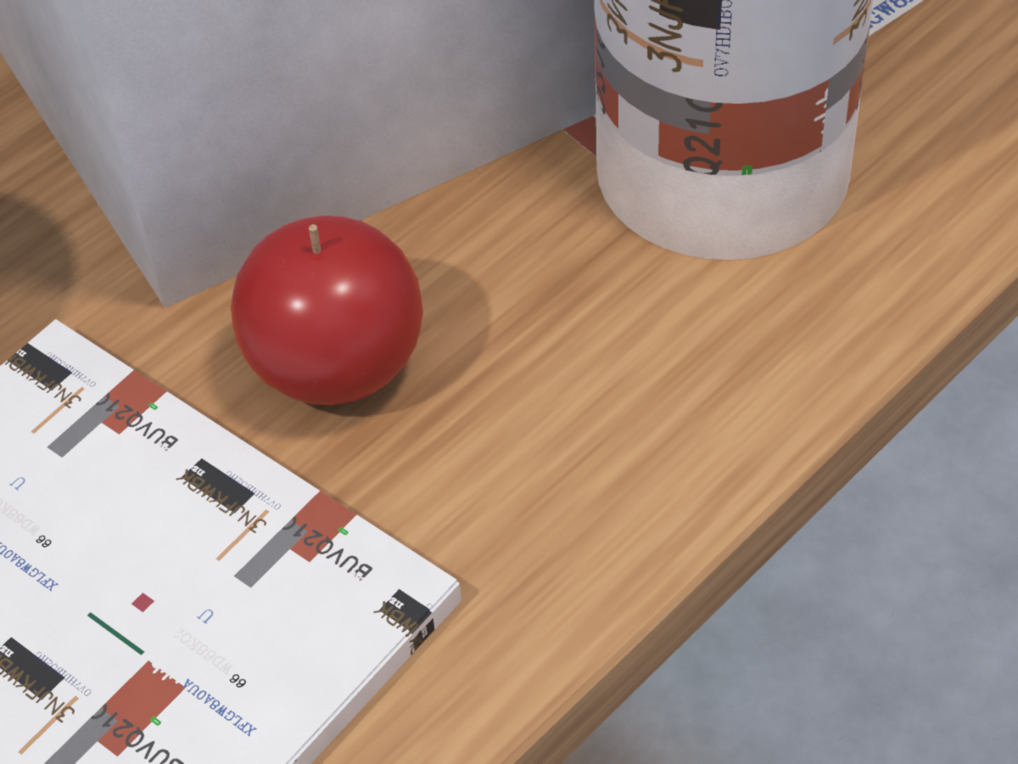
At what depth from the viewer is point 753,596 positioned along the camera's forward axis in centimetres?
140.0

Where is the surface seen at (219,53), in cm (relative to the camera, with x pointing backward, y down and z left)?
(-60.3, -9.9, 8.7)

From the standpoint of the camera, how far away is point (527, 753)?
0.561 meters

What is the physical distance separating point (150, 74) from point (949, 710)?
2.954 feet

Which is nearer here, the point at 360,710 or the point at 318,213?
the point at 360,710

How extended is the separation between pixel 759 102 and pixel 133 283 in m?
0.219

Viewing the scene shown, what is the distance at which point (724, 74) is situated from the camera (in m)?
0.604

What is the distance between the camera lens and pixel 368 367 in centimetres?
60.7

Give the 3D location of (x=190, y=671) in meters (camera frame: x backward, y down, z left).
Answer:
(-0.566, 0.082, 0.090)

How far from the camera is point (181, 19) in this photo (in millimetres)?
586

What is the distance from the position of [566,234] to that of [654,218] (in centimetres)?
3.3

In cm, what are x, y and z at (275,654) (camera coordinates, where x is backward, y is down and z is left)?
(-56.8, 7.8, 6.7)

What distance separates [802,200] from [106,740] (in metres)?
0.281

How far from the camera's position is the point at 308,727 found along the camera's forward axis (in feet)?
1.815

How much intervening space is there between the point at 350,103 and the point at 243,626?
178mm

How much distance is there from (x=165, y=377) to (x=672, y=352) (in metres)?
0.165

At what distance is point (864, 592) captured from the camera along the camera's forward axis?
1398mm

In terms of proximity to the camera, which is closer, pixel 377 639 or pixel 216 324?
pixel 377 639

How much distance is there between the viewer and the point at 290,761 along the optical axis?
54.8cm

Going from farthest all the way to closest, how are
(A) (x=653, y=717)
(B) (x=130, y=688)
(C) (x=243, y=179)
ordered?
(A) (x=653, y=717) → (C) (x=243, y=179) → (B) (x=130, y=688)

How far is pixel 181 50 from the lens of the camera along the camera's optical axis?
0.594m

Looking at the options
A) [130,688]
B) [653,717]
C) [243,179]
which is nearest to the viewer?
[130,688]

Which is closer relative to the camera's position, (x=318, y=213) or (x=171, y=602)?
(x=171, y=602)
